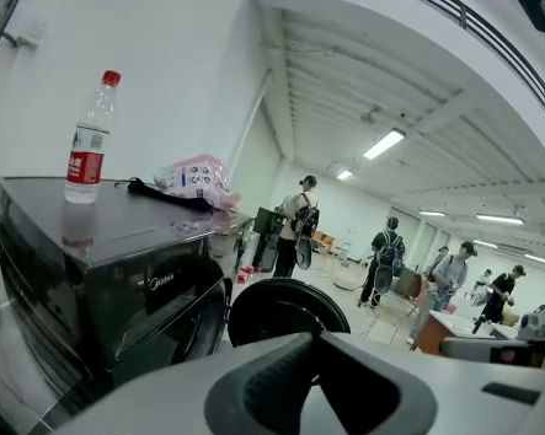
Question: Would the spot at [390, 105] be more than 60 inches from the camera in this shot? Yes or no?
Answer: Yes.

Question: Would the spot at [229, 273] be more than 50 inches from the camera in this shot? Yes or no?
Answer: No.

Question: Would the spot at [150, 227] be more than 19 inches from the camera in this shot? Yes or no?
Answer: No.

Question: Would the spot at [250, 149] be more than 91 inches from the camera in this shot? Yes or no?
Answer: Yes.

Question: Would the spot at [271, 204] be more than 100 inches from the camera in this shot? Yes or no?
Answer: Yes.

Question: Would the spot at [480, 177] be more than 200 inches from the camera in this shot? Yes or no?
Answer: No.

